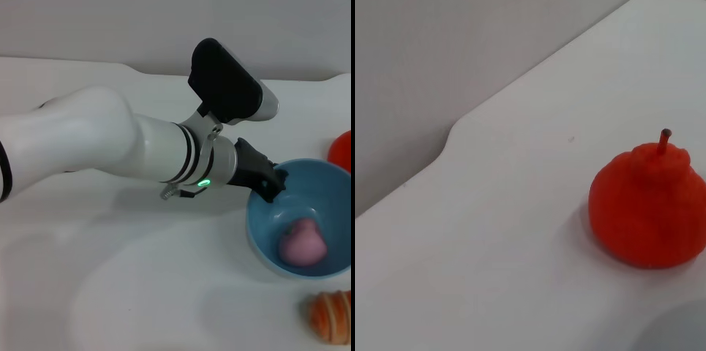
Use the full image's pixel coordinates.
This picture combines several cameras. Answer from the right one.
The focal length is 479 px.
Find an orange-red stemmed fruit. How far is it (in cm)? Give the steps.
Location: (652, 207)
Opposite edges: (617, 156), (682, 262)
Size in pixels = √((682 - 617)² + (262 - 156)²) = 124 px
Real size ≈ 8.0 cm
Depth = focal length × real size / size in pixels = 479 × 8.0 / 124 = 30.9 cm
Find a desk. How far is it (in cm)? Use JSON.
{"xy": [499, 232], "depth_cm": 33.8}
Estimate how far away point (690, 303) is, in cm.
29.8
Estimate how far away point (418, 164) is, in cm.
41.6
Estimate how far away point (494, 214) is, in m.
0.351
